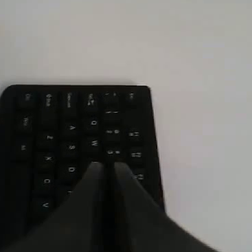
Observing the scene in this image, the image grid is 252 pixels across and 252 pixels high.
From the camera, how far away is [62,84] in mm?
310

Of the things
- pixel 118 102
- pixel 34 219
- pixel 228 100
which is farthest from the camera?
pixel 228 100

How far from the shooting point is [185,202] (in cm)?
29.1

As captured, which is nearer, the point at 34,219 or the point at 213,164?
the point at 34,219

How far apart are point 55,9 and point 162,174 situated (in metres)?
0.216

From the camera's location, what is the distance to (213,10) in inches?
15.74

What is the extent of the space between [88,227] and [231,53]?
0.338 metres

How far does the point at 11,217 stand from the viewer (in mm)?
251

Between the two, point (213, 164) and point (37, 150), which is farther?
point (213, 164)

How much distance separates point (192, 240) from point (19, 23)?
339 millimetres

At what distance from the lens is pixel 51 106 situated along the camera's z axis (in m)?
0.295

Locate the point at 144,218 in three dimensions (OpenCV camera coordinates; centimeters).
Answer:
(0.4, 2.1, 8.0)

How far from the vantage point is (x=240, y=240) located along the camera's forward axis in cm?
28.3

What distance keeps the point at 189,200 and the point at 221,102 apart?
0.108 metres

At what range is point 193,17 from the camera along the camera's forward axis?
1.282 feet

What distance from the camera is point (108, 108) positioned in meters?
0.300

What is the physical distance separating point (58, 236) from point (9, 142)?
22.6 centimetres

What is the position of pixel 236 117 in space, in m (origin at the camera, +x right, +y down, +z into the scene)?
(0.106, -0.008, 0.336)

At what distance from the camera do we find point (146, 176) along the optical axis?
0.277 metres

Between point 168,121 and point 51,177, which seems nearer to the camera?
point 51,177

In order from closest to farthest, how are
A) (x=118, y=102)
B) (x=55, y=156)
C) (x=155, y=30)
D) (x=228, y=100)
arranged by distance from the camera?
1. (x=55, y=156)
2. (x=118, y=102)
3. (x=228, y=100)
4. (x=155, y=30)

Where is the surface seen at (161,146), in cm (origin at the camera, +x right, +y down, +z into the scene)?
(3.2, 1.9, 31.1)

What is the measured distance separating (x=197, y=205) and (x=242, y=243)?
43mm
